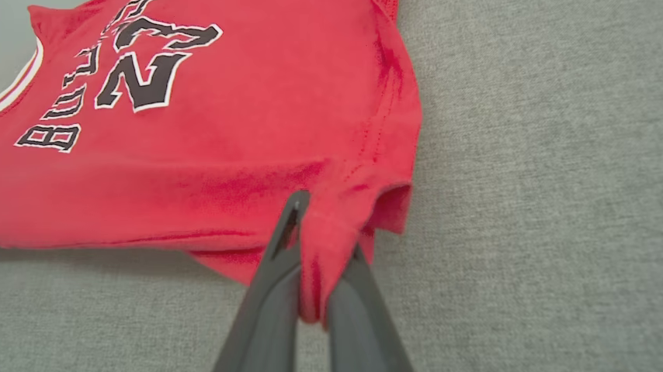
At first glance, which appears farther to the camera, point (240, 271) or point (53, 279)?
point (53, 279)

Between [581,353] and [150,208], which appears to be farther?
[150,208]

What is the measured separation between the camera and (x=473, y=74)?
174mm

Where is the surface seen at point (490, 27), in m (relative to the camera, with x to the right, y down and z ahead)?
(0.075, -0.076, 0.185)

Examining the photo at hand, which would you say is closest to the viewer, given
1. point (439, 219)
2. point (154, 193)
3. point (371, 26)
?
point (439, 219)

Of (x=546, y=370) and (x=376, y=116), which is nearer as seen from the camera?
(x=546, y=370)

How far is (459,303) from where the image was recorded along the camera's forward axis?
0.433 ft

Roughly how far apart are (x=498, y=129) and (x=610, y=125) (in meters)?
0.037

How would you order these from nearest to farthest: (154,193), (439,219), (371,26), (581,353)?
(581,353) → (439,219) → (154,193) → (371,26)

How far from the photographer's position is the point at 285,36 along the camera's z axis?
0.688ft

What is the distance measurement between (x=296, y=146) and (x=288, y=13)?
103 millimetres

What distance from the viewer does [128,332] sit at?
0.551ft

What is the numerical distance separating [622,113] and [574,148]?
0.074 feet

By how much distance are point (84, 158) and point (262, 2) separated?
0.474 feet

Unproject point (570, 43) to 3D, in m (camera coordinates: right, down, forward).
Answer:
(0.101, -0.061, 0.167)

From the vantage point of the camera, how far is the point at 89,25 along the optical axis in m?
0.327

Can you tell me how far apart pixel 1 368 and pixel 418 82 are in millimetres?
259

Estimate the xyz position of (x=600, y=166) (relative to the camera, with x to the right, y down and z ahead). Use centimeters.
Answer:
(9.3, -0.7, 13.8)

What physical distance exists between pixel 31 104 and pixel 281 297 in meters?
0.345

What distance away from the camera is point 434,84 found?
0.177m

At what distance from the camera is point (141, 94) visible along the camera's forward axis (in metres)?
0.220

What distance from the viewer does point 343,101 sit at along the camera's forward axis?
0.171 meters

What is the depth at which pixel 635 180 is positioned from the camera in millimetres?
133
